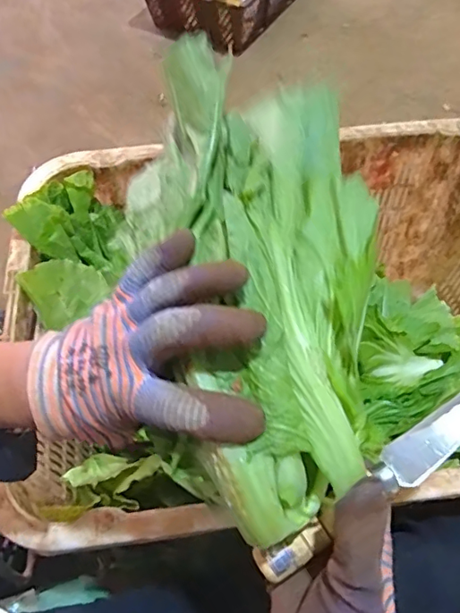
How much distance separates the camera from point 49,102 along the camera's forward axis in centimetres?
127.0

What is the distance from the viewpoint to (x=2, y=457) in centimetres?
34.3

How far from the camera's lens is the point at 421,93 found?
1322mm

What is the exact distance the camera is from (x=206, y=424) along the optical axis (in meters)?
0.25

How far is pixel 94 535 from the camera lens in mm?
445

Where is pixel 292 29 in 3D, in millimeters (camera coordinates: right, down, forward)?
(175, -765, 1438)

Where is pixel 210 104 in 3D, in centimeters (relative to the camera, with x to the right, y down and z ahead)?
(-1.1, -12.7, 32.8)

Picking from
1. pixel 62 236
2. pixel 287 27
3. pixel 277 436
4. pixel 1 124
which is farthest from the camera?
pixel 287 27

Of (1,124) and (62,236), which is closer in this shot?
(62,236)

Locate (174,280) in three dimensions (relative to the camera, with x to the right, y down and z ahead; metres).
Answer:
(-0.028, -0.013, 0.270)

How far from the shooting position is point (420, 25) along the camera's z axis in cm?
143.9

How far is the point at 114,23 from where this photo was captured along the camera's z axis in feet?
4.85

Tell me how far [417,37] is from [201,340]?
4.873 feet

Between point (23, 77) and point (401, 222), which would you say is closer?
point (401, 222)

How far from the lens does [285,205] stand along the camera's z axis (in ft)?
1.10

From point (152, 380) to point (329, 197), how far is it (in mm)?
167

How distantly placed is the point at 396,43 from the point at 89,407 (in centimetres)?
146.2

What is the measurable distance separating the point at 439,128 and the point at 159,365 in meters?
0.59

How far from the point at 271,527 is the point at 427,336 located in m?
0.53

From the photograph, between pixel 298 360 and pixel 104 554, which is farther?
pixel 104 554

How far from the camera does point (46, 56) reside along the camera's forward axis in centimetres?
150.0

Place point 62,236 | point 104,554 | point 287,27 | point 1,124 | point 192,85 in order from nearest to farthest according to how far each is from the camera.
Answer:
point 192,85 < point 62,236 < point 104,554 < point 1,124 < point 287,27

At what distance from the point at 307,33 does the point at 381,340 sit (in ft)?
3.57
